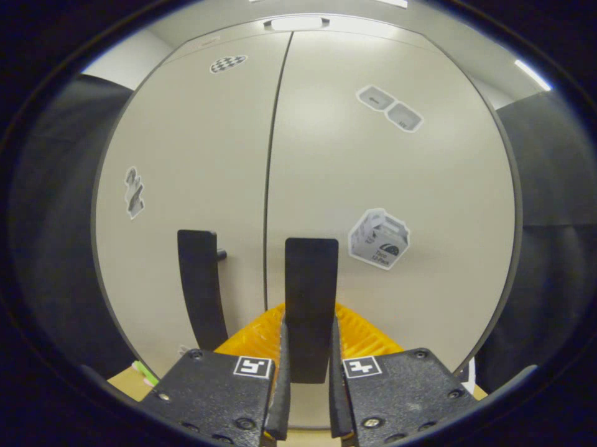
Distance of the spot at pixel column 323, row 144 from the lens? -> about 14.0 cm
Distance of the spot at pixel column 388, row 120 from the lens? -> about 13.5 cm
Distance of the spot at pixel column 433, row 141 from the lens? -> about 13.1 cm
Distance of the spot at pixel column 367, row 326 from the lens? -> about 9.4 cm
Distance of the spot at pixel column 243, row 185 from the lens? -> about 14.5 cm
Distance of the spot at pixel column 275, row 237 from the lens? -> about 14.4 cm
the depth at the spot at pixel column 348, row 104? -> about 13.8 cm
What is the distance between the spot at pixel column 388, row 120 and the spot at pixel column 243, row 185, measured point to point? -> about 13.5 cm
